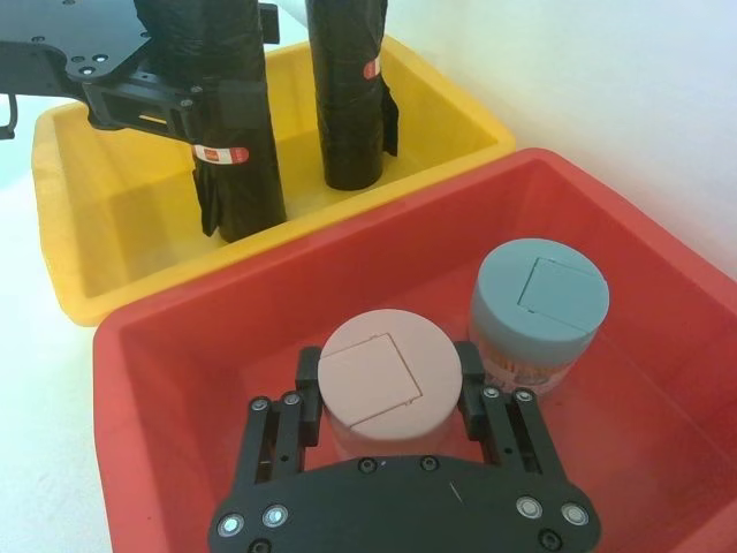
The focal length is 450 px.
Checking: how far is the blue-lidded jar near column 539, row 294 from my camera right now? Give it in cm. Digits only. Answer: 16.6
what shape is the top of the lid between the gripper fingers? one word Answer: Round
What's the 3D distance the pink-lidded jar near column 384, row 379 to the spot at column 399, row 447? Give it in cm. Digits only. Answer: 2.2
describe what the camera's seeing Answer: A black gripper is around a pink-lidded container in a red bin next to a blue-lidded one, with two black rolls in a yellow bin behind and part of another black mechanism at the upper left.
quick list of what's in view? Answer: A red bin, a yellow bin, two black rolls, a pink-lidded container, a blue-lidded container, a black gripper and part of another black mechanism.
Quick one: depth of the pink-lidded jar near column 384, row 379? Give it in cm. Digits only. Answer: 15.4
